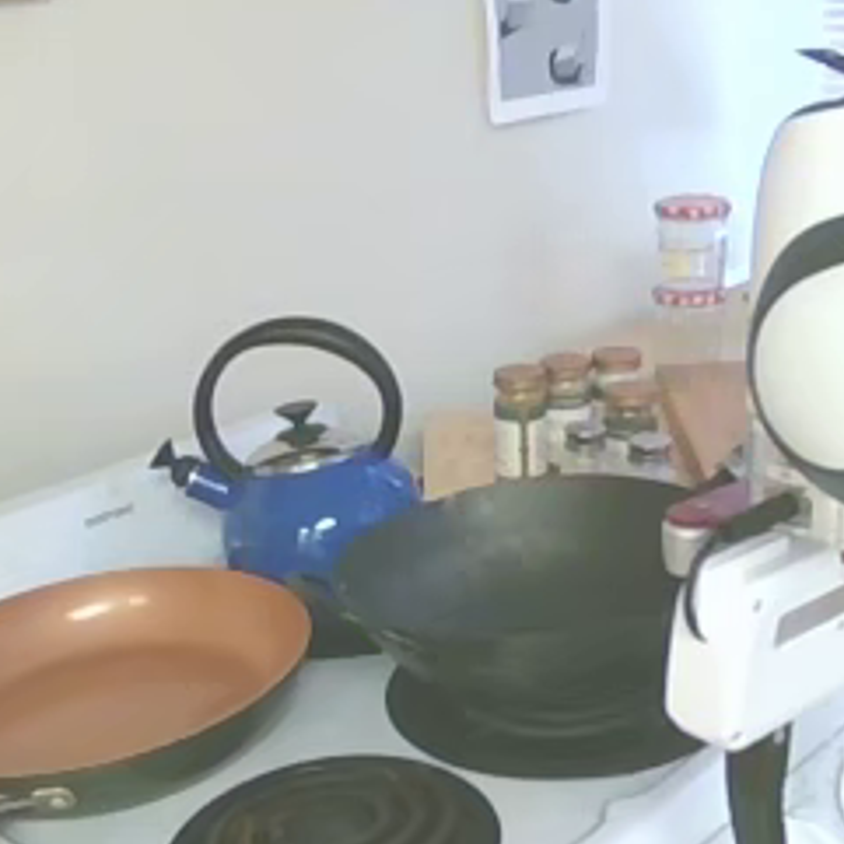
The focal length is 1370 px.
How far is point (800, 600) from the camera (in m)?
0.577
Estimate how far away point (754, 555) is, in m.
0.566
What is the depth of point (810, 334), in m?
0.441
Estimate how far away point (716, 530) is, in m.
0.552
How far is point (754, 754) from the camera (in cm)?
60.4
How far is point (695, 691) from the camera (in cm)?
56.7
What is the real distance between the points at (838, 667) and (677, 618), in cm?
8.7
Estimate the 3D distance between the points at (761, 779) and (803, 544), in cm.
11.0
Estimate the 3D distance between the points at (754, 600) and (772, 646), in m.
0.027
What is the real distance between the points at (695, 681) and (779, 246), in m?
0.180
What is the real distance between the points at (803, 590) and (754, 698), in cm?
5.0
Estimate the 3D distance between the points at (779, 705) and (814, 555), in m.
0.065
